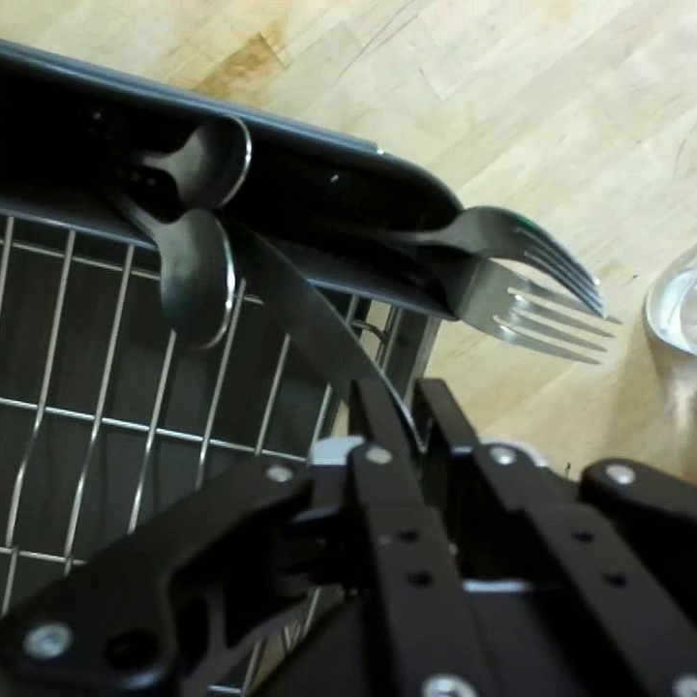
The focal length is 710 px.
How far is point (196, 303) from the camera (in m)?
0.21
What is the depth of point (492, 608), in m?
0.09
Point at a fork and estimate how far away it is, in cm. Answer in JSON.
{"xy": [491, 293], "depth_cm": 27.1}
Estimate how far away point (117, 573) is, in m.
0.10
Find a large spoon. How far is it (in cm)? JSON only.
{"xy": [207, 166], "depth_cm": 23.9}
